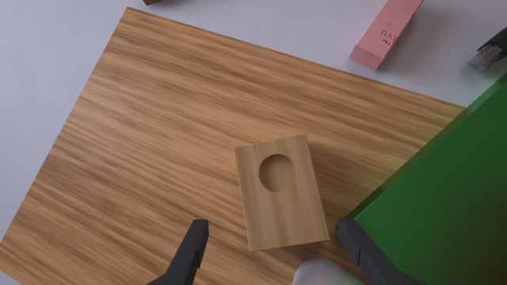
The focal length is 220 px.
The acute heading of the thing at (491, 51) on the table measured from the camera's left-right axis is 38°.
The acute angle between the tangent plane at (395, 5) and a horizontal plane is 0°.
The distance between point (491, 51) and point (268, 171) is 0.167 metres.
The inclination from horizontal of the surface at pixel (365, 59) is 90°.
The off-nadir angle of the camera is 13°.
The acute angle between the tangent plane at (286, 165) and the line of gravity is 89°.
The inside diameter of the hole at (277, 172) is 0.024 metres.
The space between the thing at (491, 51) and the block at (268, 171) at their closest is 0.124 metres.
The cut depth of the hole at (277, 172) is 0.004 metres.
